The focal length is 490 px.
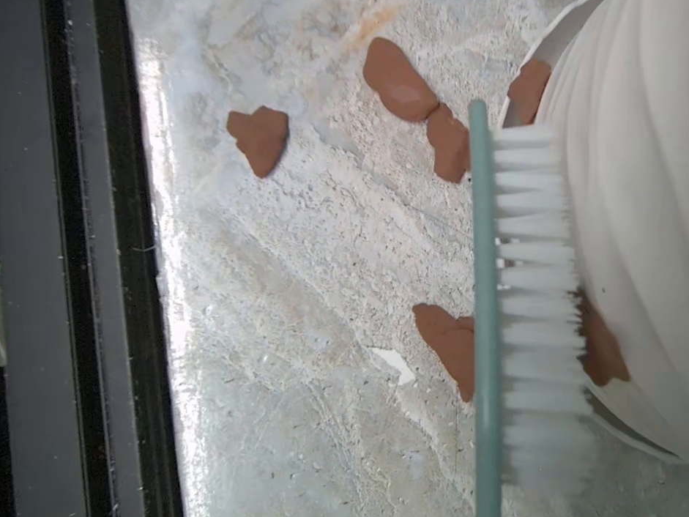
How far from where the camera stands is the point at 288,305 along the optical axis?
0.21 meters

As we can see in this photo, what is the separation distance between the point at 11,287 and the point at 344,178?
121 mm

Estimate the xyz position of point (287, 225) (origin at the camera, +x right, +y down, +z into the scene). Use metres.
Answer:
(-0.020, -0.013, 0.209)

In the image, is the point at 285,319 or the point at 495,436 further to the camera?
the point at 285,319

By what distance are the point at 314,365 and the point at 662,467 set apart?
16.9 cm

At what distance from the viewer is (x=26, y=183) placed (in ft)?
0.69

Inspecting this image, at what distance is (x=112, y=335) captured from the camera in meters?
0.21

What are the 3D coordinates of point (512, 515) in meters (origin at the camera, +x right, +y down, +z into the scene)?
(0.077, 0.108, 0.217)

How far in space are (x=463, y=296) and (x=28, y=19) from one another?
0.614 feet

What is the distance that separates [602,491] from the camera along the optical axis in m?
0.21

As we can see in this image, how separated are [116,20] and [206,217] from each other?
7.5cm

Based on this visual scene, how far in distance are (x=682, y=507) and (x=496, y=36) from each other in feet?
0.74

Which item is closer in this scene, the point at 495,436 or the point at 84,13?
the point at 495,436

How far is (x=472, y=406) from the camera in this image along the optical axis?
212mm

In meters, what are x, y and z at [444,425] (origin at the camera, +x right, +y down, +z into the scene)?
(0.045, 0.067, 0.214)

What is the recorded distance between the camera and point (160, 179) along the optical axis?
8.27 inches

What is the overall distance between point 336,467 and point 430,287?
79 millimetres

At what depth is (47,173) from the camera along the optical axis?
21.0 centimetres

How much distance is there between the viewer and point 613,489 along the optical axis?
8.41 inches

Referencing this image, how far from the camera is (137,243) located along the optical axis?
21.2cm

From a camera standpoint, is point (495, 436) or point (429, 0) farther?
point (429, 0)
